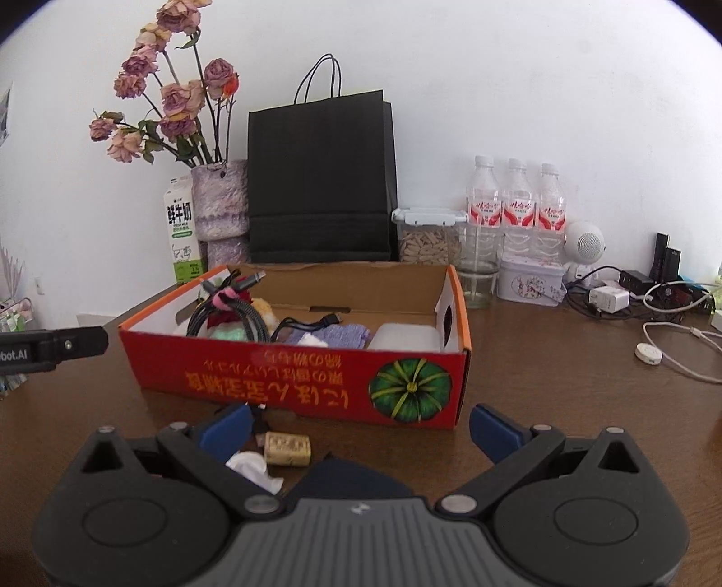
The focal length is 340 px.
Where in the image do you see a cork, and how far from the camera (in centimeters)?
(288, 448), 21.9 centimeters

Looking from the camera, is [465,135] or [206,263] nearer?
[465,135]

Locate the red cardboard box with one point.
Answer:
(316, 384)

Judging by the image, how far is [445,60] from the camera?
1.498ft

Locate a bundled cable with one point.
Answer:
(238, 307)

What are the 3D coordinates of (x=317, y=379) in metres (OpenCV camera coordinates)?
(-0.033, 0.039, 0.245)

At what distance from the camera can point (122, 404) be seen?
278 millimetres

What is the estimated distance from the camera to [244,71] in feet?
1.739

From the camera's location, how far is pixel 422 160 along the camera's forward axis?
0.554 meters

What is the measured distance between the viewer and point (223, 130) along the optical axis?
0.583 m

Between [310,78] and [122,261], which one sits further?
[122,261]

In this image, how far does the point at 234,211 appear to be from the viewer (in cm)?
56.4

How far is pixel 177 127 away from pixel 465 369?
567 millimetres

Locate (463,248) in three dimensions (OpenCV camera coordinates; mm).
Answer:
(155, -119, 489)

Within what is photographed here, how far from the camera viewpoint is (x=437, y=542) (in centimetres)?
4.5

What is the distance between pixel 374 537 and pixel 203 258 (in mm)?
715

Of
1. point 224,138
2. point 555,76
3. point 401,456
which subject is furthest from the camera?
point 224,138

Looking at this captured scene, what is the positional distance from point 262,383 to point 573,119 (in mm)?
666

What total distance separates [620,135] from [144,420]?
858 millimetres

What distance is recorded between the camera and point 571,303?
1.530 ft

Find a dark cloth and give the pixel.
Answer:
(352, 474)
